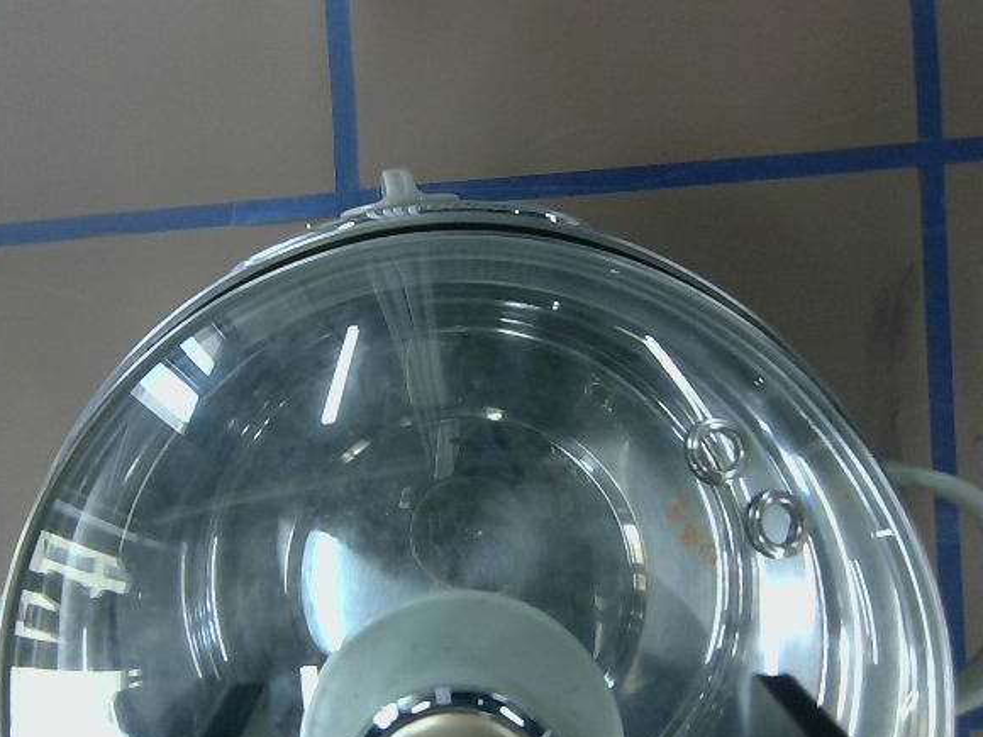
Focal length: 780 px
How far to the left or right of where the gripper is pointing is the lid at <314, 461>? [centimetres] 4.9 cm to the left
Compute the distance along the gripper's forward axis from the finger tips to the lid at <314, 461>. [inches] 2.5 in
